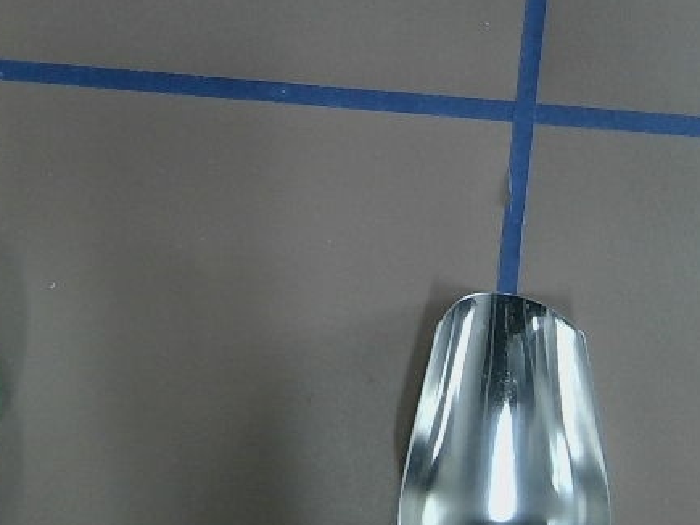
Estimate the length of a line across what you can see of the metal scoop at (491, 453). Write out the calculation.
True span ≈ 9.1 cm
Endpoints: (407, 453), (602, 453)
Span in pixels = 602 − 407 = 195 px
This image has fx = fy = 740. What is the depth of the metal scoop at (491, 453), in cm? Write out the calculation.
Distance = focal length × true span / span in pixels = 740 × 9.1 / 195 = 34.5 cm
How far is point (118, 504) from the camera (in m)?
0.37
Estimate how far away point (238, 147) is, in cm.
36.5
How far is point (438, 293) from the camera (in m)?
0.37
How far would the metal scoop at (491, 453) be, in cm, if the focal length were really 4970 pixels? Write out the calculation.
Distance = focal length × true span / span in pixels = 4970 × 9.1 / 195 = 231.9 cm
